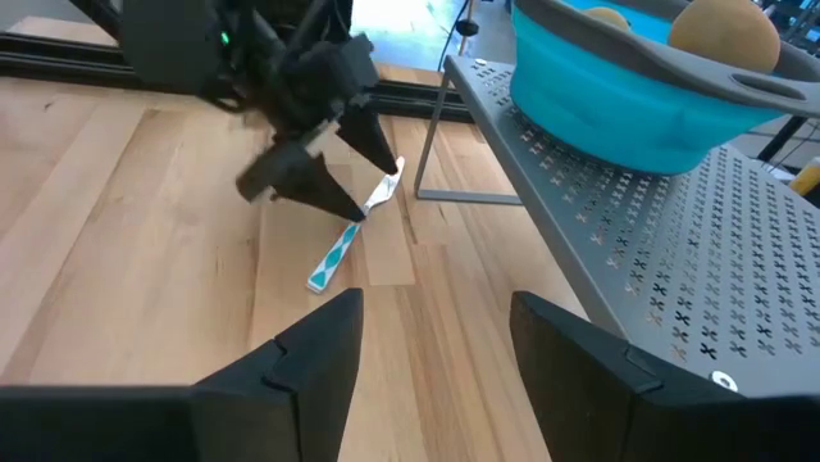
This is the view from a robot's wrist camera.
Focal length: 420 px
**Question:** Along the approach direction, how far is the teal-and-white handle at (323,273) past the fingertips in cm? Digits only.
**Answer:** 21.3

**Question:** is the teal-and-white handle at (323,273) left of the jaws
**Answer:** Yes

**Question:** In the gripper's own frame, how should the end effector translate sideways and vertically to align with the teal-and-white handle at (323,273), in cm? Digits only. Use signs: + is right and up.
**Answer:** [-8.0, -9.6]

